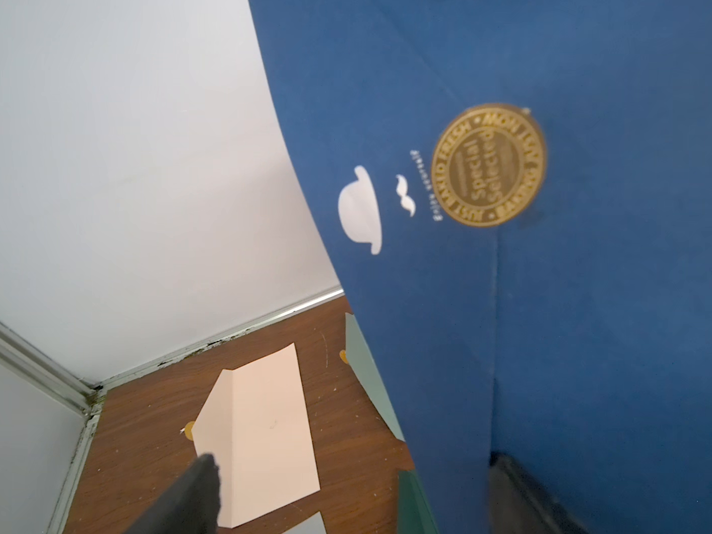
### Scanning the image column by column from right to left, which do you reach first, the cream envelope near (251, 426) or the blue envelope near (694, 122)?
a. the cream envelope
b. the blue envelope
b

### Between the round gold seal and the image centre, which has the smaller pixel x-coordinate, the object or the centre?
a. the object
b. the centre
b

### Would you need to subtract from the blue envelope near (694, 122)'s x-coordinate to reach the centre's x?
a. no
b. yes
b

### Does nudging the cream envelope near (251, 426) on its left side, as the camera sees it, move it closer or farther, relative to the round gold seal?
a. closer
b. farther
a

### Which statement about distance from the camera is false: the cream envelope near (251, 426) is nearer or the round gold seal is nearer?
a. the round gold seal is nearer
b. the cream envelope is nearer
b

